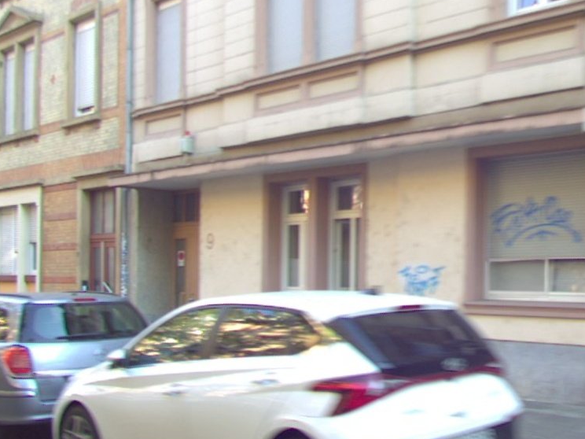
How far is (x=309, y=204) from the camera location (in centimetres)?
1409

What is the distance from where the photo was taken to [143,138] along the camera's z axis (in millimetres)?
16561

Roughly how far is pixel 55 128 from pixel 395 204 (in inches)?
429

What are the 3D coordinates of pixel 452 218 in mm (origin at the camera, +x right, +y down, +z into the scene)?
(2135, -20, 10335)

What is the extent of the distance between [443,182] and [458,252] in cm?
97

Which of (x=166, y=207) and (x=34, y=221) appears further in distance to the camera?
(x=34, y=221)

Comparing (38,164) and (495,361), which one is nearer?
(495,361)

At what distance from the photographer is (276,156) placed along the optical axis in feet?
40.4

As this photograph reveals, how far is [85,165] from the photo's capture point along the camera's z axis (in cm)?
1846

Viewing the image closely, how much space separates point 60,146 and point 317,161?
9212 millimetres

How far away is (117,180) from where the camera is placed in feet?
52.6

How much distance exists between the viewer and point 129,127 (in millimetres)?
17000

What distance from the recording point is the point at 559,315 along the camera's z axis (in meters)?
8.94

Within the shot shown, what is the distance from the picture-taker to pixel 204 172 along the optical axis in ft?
45.3

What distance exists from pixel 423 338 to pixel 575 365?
184 inches

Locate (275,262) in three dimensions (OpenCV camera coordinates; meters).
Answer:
(-0.24, 0.72, 13.66)

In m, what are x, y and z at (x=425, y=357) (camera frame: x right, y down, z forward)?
(0.80, 0.81, 4.62)

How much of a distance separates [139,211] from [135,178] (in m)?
1.28

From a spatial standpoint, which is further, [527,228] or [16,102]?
[16,102]

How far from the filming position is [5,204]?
21383 mm

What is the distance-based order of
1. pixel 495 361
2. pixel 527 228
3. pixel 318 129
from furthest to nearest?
pixel 318 129
pixel 527 228
pixel 495 361

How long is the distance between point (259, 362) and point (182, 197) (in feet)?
41.5

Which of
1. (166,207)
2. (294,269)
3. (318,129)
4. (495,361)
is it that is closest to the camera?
(495,361)
